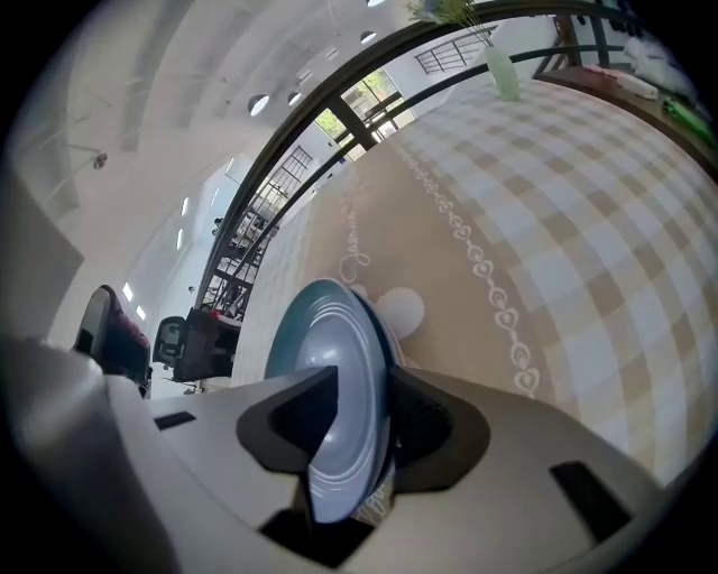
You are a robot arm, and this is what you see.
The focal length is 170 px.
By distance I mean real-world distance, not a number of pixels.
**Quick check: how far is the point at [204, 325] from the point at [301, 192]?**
Approx. 38.8 inches.

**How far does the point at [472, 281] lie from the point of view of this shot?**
Approx. 5.7 inches.

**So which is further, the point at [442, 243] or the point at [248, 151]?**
The point at [248, 151].

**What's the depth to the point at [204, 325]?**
Approx. 32.6 inches.

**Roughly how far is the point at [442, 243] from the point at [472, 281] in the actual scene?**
Approx. 2.3 inches.

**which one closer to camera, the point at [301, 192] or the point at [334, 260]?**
The point at [334, 260].

